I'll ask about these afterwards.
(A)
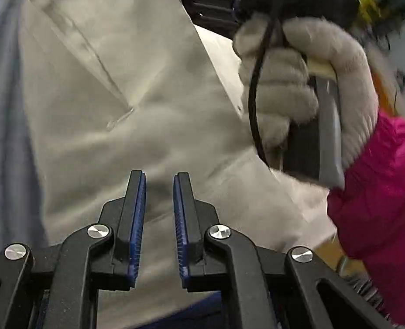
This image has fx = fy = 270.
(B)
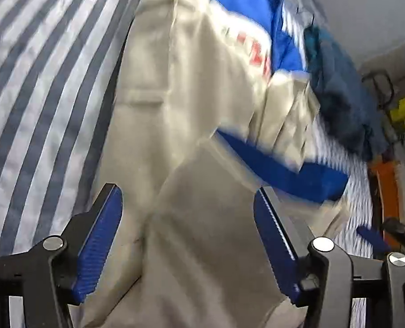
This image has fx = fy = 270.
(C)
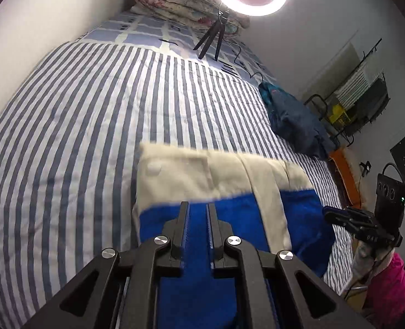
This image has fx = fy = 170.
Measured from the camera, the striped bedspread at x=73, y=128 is 183 mm away.
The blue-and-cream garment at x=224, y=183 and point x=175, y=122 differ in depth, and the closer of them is the blue-and-cream garment at x=224, y=183.
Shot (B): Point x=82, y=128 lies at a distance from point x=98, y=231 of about 135 mm.
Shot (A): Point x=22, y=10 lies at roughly 185 mm from the camera.
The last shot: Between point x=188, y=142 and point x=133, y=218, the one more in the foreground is point x=133, y=218.
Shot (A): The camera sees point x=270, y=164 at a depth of 168 mm.
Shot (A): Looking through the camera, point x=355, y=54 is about 140 mm away.
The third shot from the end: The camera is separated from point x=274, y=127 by 162 mm.
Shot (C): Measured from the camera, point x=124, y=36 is 390 mm away.
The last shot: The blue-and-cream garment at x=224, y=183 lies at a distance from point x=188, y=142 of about 112 mm.
